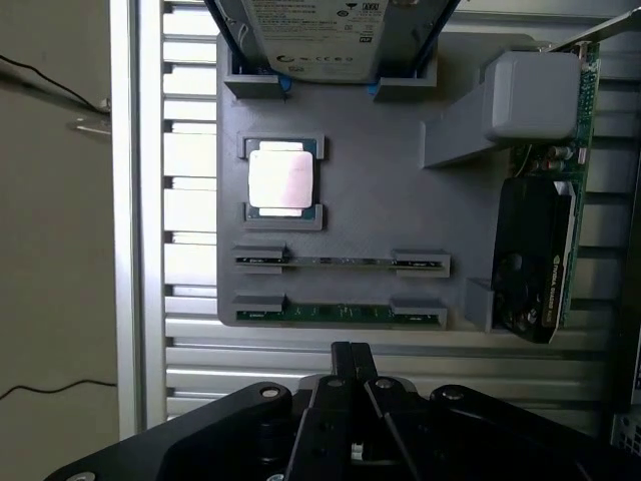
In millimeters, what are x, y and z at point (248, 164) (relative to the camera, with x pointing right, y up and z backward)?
(-47, 54, -263)

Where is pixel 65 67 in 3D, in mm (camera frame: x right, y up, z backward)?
(-720, 503, -1104)

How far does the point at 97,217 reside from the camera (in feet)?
3.741

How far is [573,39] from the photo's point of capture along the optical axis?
19.1cm

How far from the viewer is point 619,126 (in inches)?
10.97

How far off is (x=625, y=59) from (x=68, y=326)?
1.396 m

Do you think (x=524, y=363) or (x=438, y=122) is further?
(x=524, y=363)

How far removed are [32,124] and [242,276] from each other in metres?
1.192

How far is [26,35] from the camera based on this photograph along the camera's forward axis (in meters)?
1.102

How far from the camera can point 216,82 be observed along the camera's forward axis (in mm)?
274

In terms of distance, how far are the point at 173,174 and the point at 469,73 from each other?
0.219m

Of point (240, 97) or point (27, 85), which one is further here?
point (27, 85)

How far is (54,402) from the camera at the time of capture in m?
1.234

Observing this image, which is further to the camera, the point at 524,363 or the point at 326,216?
the point at 524,363

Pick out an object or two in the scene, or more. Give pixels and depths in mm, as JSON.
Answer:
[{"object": "drive", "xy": [321, 30], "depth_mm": 188}, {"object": "tray", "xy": [460, 200], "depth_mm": 276}, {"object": "ram", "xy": [342, 314], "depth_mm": 272}, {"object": "CPU", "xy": [283, 179], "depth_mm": 263}, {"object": "graphics card", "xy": [537, 261], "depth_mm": 215}]

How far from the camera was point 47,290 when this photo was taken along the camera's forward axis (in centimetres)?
118.3

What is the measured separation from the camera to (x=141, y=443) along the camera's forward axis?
8.0 centimetres

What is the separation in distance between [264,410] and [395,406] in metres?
0.032
